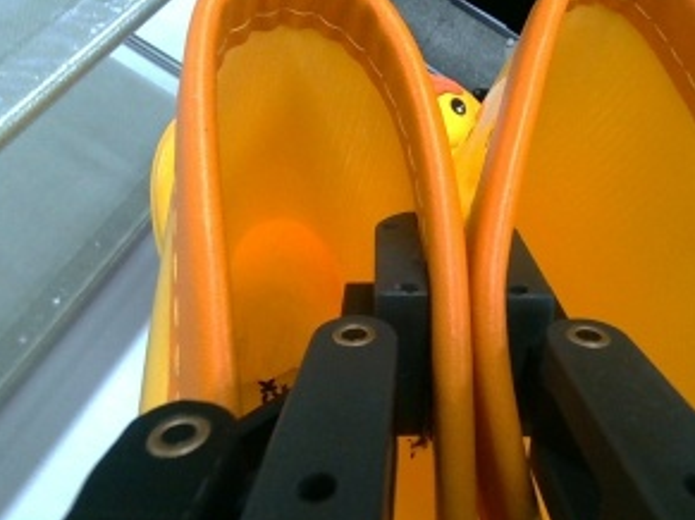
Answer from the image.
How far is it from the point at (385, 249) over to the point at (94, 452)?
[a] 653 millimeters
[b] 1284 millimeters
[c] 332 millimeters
c
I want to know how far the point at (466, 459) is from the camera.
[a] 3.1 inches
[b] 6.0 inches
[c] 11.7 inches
a
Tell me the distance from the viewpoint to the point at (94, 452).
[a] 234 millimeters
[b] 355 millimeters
b
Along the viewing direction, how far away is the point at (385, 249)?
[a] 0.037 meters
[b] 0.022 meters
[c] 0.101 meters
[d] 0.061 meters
c
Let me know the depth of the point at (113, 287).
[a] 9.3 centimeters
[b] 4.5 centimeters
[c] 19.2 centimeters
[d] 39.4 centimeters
d
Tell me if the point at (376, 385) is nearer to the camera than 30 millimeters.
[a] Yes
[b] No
b
